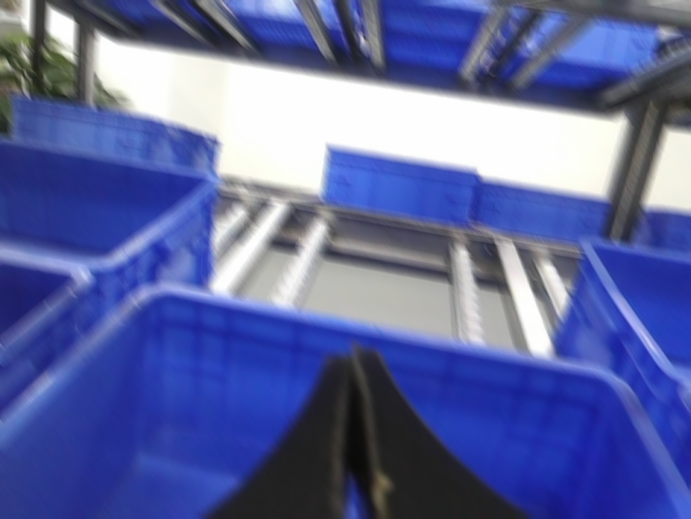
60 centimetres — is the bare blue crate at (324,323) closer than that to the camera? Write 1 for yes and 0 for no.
1
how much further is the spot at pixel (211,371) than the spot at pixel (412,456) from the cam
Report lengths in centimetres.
43.8 centimetres
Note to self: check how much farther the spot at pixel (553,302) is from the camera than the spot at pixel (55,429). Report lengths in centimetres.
59.5 centimetres
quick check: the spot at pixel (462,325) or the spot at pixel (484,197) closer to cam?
The spot at pixel (462,325)
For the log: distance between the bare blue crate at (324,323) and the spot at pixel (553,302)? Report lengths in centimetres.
62.3 centimetres
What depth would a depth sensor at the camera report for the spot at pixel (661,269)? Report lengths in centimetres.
76.1 centimetres
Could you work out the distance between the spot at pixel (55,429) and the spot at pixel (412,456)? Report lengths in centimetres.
36.4 centimetres
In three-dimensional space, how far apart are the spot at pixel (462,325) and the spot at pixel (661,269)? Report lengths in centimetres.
28.8 centimetres
